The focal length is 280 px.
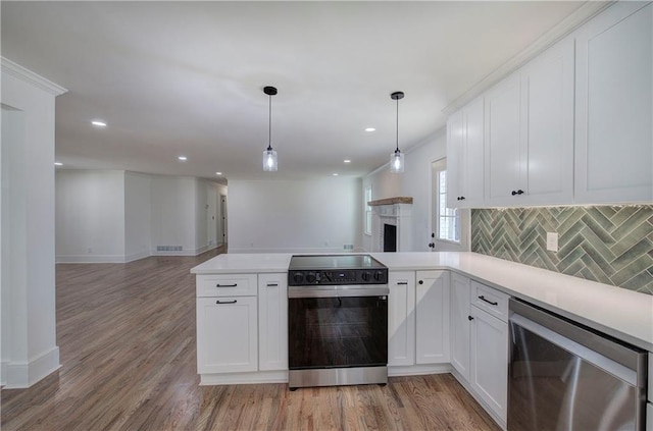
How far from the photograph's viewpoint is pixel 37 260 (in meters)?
2.21

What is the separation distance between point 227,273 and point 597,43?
2.60 meters

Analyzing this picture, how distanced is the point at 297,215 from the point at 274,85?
6.74 m

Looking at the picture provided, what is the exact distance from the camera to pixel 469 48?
5.81 ft

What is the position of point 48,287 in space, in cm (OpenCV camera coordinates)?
(-234, 61, 231)

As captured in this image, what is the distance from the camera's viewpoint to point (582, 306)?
126cm

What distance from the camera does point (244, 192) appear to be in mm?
8797

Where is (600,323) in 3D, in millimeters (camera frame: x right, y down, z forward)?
(1074, 424, 1078)

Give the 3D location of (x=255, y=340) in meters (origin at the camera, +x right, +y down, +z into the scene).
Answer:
(-0.56, 0.99, 2.16)

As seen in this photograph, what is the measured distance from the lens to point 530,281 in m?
1.71

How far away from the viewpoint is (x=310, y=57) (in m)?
1.86

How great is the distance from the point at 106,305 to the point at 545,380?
5.07 m

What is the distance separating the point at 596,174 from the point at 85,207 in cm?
937

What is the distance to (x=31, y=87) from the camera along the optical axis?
2160 mm

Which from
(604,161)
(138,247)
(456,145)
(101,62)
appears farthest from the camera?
(138,247)

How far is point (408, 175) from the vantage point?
15.4ft

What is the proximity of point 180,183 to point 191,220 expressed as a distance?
1.14m

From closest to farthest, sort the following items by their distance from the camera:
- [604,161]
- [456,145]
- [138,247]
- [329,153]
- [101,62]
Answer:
[604,161]
[101,62]
[456,145]
[329,153]
[138,247]

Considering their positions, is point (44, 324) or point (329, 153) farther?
point (329, 153)

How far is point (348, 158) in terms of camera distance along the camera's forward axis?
5348 millimetres

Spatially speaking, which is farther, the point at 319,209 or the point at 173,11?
the point at 319,209

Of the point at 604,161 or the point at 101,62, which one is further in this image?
the point at 101,62

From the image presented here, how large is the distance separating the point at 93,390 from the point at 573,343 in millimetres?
3115
